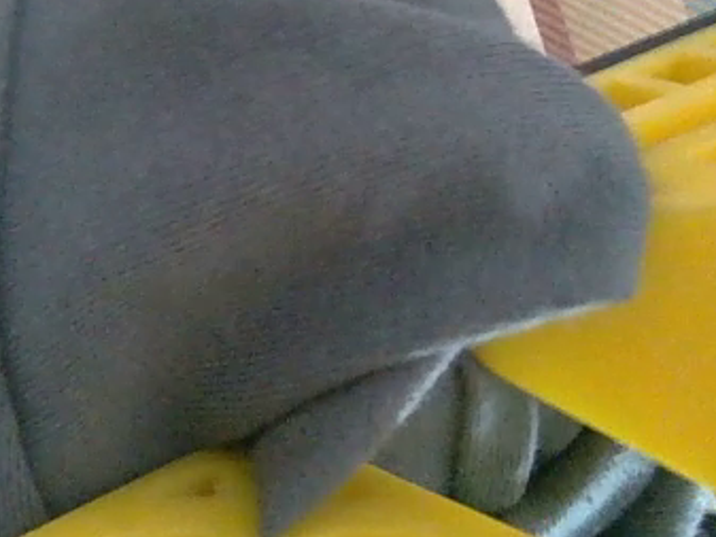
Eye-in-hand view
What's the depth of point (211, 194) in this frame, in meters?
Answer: about 0.072 meters
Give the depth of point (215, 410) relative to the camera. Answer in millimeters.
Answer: about 79 millimeters
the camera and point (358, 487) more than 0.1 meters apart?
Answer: no
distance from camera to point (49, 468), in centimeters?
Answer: about 7.9 centimeters
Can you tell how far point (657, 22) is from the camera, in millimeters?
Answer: about 624 millimeters
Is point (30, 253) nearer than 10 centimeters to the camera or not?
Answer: yes
